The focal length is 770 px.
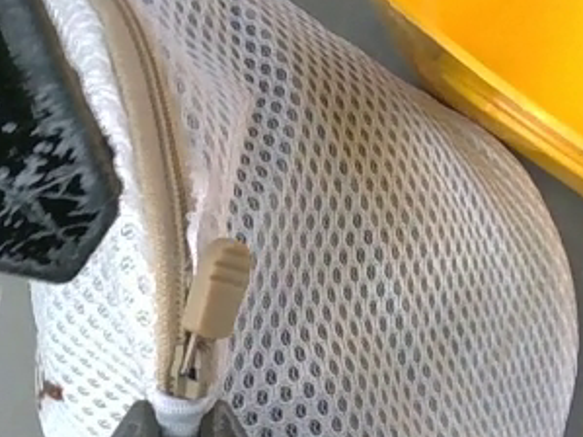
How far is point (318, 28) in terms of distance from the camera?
0.726 ft

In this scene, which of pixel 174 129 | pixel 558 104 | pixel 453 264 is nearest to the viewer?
pixel 174 129

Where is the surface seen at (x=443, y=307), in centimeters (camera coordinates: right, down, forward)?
(3.8, 2.3, 19.7)

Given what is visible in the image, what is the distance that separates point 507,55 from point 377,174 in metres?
0.100

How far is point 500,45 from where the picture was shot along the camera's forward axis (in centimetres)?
27.1

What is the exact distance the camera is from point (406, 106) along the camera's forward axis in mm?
222

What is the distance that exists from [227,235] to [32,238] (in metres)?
0.082

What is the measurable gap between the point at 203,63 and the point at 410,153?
62mm

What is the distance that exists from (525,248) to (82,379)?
0.135m

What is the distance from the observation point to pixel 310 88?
0.194 meters

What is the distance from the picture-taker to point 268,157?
6.90 inches

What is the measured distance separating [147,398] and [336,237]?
0.215 feet

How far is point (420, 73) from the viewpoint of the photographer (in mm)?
255

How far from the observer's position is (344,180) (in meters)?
0.187

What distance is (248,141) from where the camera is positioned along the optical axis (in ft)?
0.567

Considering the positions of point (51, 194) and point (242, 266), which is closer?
point (51, 194)

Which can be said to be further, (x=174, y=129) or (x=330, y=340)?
(x=330, y=340)

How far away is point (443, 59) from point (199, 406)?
0.095 metres

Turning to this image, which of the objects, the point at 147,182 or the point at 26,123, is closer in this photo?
the point at 26,123

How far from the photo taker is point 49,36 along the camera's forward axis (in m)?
0.066

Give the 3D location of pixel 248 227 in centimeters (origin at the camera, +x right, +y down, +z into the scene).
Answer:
(-0.9, 0.2, 16.4)

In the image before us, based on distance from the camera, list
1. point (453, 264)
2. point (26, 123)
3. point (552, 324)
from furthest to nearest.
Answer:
point (552, 324)
point (453, 264)
point (26, 123)

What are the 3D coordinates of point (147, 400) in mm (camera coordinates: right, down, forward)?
(-26, 32, 132)
